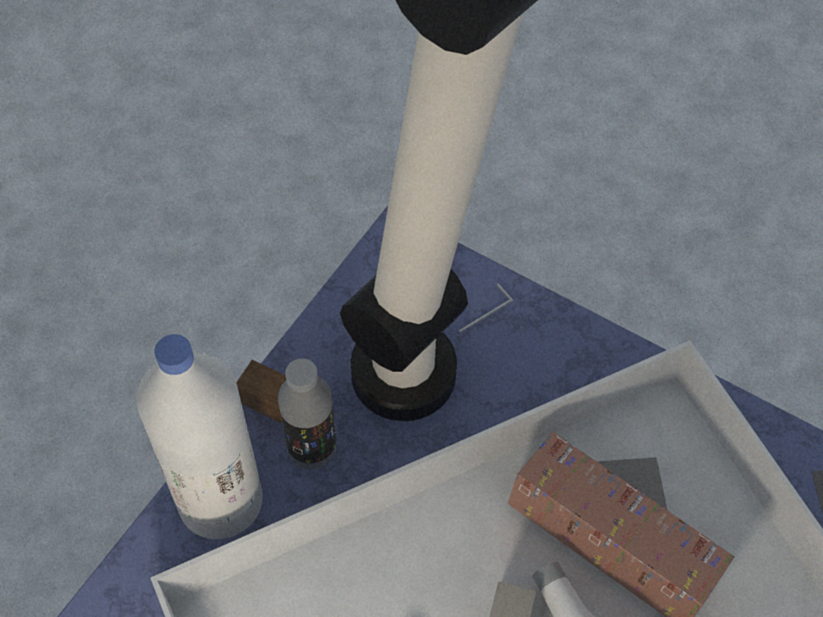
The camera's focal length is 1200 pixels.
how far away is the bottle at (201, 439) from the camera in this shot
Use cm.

104

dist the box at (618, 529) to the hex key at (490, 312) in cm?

32

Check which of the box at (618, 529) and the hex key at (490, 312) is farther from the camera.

hex key

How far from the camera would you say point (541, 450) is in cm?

120

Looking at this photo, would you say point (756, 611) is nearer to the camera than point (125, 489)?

Yes

